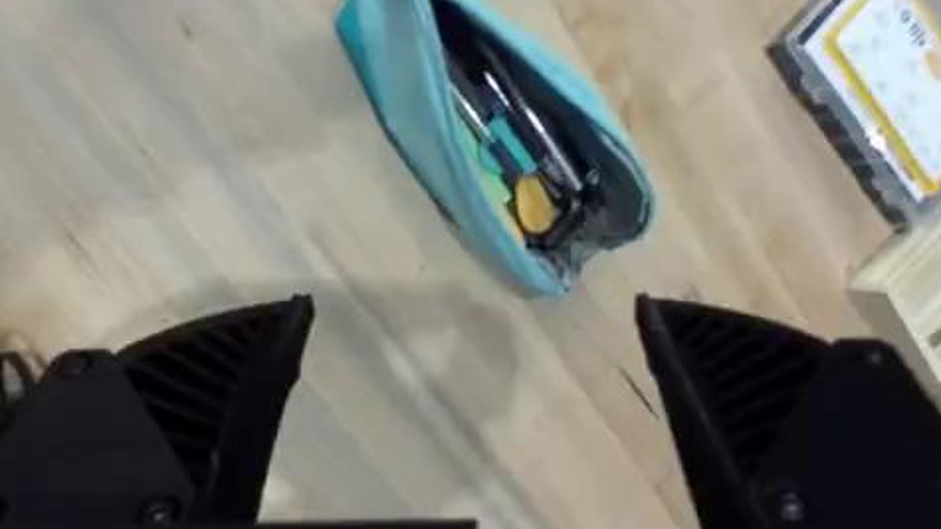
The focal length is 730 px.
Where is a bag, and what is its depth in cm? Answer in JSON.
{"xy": [430, 80], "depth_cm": 40.0}
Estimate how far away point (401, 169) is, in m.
0.47
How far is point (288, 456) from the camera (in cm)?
46.3
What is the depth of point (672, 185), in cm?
53.8
